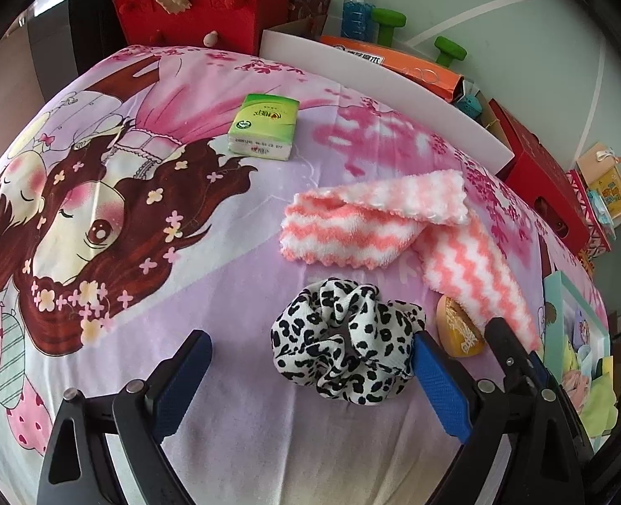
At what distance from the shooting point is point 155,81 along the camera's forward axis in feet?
0.643

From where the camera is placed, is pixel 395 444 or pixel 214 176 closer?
pixel 395 444

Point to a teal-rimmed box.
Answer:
[559,305]

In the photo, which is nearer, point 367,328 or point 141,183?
point 367,328

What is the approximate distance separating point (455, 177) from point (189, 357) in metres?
0.179

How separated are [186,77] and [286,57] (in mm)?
149

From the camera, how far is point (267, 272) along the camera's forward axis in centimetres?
14.3

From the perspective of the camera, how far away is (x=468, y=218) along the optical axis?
13.8 centimetres

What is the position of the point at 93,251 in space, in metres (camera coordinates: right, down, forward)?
(-0.137, -0.002, 0.118)

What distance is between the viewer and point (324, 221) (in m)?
0.149

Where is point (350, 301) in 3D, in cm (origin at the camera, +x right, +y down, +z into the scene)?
(1.8, 2.2, 11.1)

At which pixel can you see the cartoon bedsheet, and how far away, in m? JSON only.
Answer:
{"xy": [235, 276], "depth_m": 0.137}

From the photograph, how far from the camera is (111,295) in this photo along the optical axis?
112mm

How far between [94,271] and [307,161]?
170 mm

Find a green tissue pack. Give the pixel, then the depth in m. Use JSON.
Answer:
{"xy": [264, 126], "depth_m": 0.169}

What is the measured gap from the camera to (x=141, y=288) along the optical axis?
119 millimetres

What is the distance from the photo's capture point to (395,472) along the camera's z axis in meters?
0.105

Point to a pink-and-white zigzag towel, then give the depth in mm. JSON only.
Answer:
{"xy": [372, 222], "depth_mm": 151}

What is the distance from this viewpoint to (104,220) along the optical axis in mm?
128

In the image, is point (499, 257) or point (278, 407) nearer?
point (278, 407)

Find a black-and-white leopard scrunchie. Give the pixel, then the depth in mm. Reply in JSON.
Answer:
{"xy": [343, 343], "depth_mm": 102}

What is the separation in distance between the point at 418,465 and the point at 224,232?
194 mm
